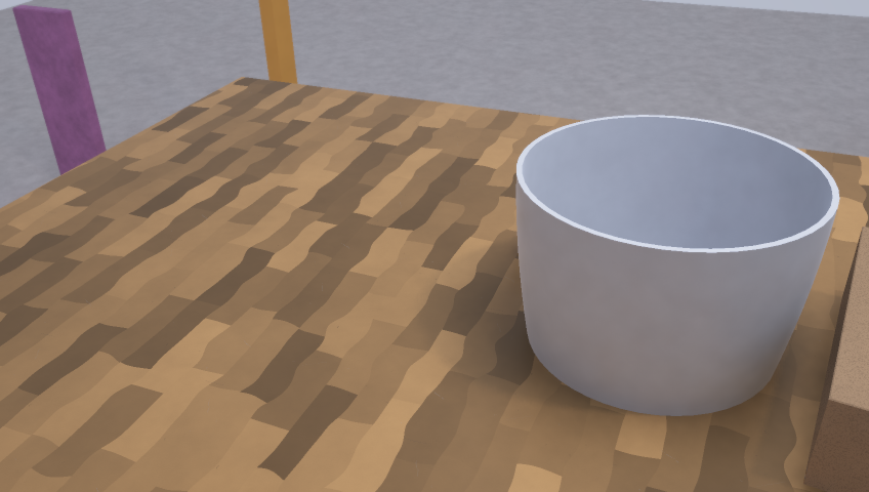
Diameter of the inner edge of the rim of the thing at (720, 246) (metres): 0.24
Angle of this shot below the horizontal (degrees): 31
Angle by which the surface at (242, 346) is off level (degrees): 0
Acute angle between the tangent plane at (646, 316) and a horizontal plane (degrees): 86
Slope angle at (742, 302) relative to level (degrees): 86
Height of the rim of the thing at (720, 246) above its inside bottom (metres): 0.16
